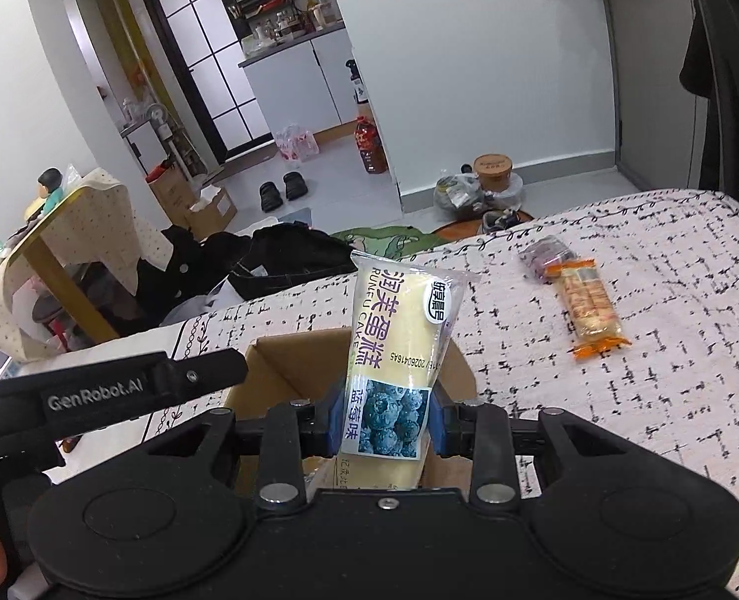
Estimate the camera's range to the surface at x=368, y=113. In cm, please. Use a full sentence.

The camera sees the surface at x=368, y=113 at a depth of 155.3 cm.

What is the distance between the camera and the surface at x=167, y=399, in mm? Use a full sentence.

The depth of the surface at x=167, y=399 is 102 mm.

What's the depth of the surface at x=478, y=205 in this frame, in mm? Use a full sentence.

The range from the camera to the surface at x=478, y=205 is 1189 mm.

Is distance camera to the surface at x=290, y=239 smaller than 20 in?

no

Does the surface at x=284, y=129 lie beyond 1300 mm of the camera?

yes

